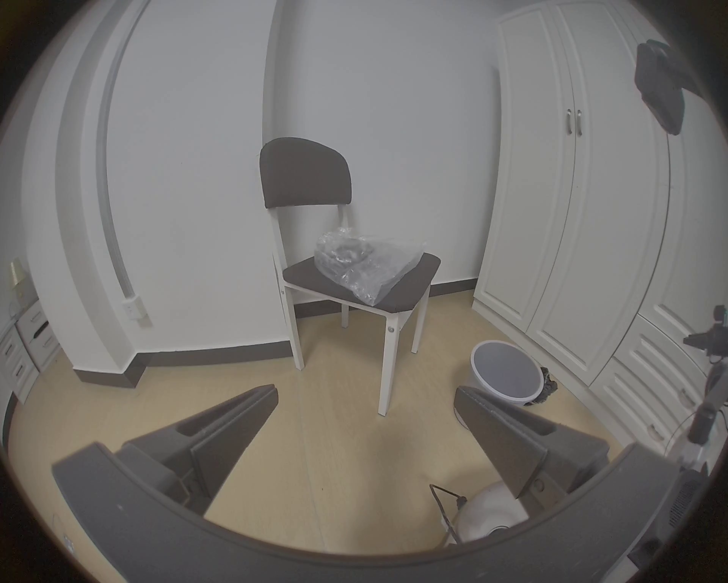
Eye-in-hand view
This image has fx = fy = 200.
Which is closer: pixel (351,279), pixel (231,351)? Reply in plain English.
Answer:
Comparing how far pixel (351,279) and pixel (231,351) are from the camera, the nearer is pixel (351,279).
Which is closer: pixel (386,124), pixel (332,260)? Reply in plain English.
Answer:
Comparing how far pixel (386,124) and pixel (332,260) are from the camera, the nearer is pixel (332,260).
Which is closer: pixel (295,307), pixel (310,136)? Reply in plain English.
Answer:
Comparing how far pixel (295,307) and pixel (310,136) are from the camera, the nearer is pixel (310,136).
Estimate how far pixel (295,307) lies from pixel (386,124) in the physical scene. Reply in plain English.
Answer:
The distance of pixel (386,124) from pixel (295,307) is about 40.1 inches.
